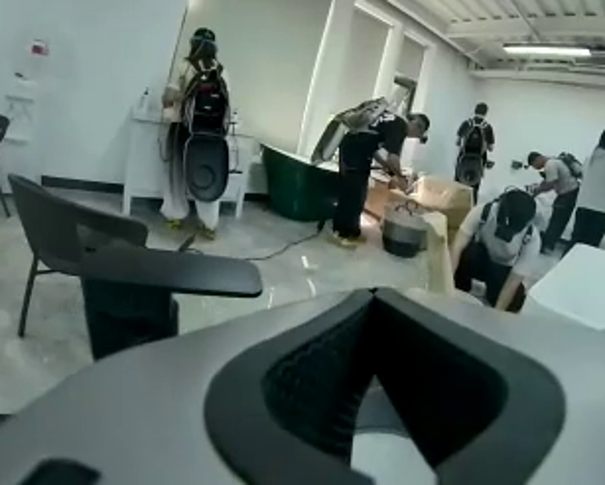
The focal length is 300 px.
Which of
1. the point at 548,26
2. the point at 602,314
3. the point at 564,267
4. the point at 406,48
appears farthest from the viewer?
the point at 406,48

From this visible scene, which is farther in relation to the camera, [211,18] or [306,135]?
[306,135]

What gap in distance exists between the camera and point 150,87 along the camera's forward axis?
7.477ft

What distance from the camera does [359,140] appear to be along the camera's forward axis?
2160mm

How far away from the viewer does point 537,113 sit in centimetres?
336.2

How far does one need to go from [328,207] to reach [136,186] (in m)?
1.697

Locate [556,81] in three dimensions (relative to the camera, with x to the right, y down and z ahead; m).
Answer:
(3.768, -2.168, 2.942)

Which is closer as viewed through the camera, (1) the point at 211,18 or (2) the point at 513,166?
(1) the point at 211,18

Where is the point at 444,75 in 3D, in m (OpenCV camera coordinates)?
(2.192, -2.529, 3.754)

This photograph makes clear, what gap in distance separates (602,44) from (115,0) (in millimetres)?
5378

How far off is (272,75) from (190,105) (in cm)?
135.1

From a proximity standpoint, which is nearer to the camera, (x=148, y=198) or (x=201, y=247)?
(x=201, y=247)

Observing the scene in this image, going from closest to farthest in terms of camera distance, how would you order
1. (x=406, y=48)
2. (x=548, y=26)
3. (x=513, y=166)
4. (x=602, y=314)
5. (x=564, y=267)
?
(x=602, y=314)
(x=564, y=267)
(x=548, y=26)
(x=406, y=48)
(x=513, y=166)

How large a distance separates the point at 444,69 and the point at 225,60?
335.4 centimetres

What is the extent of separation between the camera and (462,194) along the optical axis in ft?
8.975

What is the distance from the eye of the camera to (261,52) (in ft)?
8.564

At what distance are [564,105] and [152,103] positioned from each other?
17.274 ft

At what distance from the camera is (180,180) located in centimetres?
211.4

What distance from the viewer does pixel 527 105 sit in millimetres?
3454

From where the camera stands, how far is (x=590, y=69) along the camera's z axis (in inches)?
91.78

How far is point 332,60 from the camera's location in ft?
9.666

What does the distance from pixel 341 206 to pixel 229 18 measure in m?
2.085

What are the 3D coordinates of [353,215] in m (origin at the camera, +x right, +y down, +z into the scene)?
(0.427, -0.215, 2.500)
